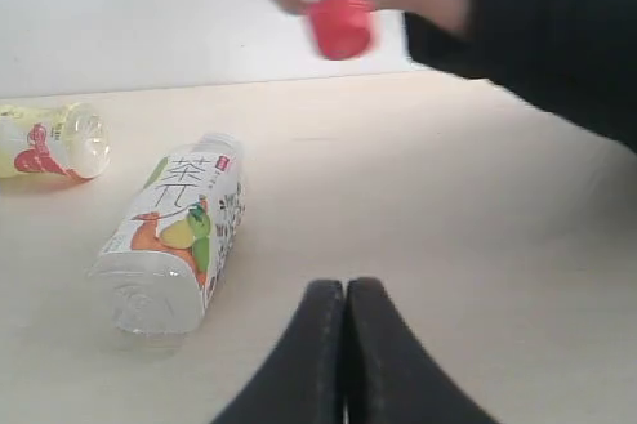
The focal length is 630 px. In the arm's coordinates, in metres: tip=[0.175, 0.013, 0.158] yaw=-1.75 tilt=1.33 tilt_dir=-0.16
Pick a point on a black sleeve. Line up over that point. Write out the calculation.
Black sleeve: pixel (597, 19)
Going straight down, the gripper lands: below the image
Gap right in the image ≈ 0.135 m
Gap up in the image ≈ 0.237 m
Image right, in the arm's axes = (cos(yaw), sin(yaw)) = (cos(-1.75), sin(-1.75)) = (-0.178, -0.984)
Image up, in the arm's axes = (-sin(yaw), cos(yaw)) = (0.984, -0.178)
Move = gap right · image right + gap up · image up = 0.135 · (-0.178, -0.984) + 0.237 · (0.984, -0.178) = (0.209, -0.175) m
Goal = tip + move = (0.175, 0.013) + (0.209, -0.175) = (0.384, -0.162) m
Distance to move = √(0.209² + (-0.175)²) = 0.273 m
Lined up to begin with (within 0.02 m)? 0.273 ≥ 0.02, so no
